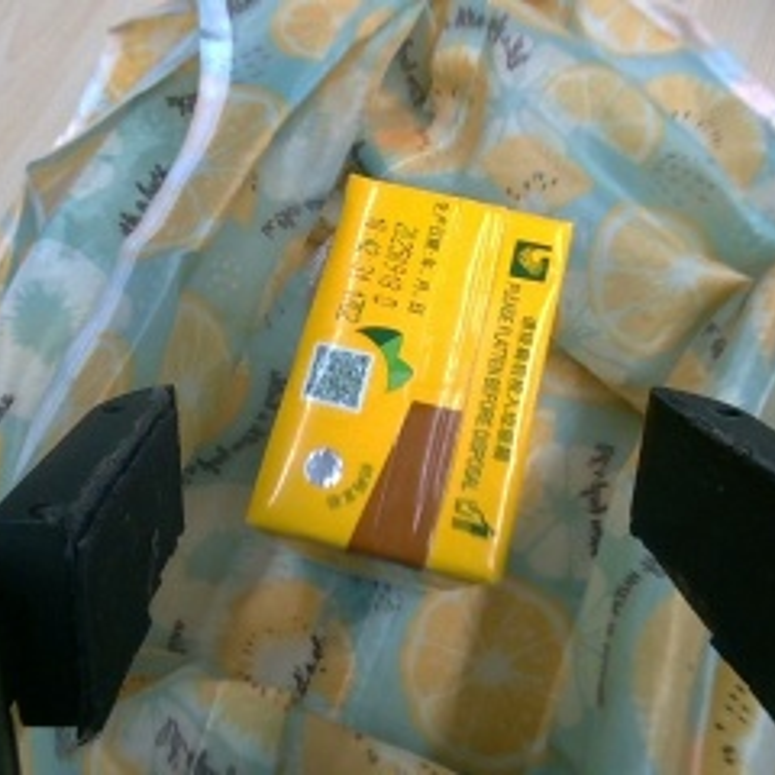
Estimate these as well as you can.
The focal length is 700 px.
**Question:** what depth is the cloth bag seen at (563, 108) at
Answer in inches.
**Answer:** 7.4 inches.

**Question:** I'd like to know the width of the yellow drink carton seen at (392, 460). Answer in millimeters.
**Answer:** 38 millimeters.

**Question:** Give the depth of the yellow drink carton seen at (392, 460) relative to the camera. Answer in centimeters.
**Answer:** 10.8 centimeters.

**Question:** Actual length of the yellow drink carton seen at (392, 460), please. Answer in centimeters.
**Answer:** 6.2 centimeters.

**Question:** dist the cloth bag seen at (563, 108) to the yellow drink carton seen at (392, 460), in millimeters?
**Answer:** 128 millimeters.

